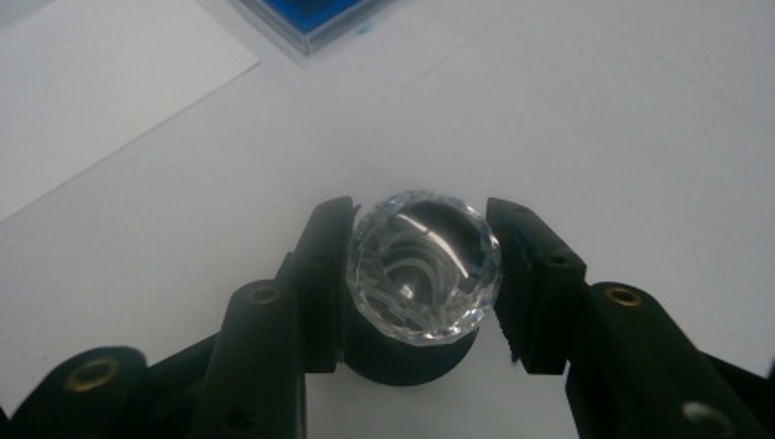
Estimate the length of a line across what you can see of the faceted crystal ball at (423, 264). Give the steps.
True size ≈ 3.4 cm
Edges: (423, 192), (423, 344)
Size in pixels = 344 − 192 = 152 px
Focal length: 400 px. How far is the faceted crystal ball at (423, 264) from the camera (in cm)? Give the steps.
Depth = focal length × true size ÷ size in pixels = 400 × 3.4 ÷ 152 = 8.9 cm
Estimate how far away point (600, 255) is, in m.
0.19
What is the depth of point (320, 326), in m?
0.08
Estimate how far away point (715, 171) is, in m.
0.21
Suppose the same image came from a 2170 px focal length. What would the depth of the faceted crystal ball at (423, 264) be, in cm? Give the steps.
Depth = focal length × true size ÷ size in pixels = 2170 × 3.4 ÷ 152 = 48.5 cm
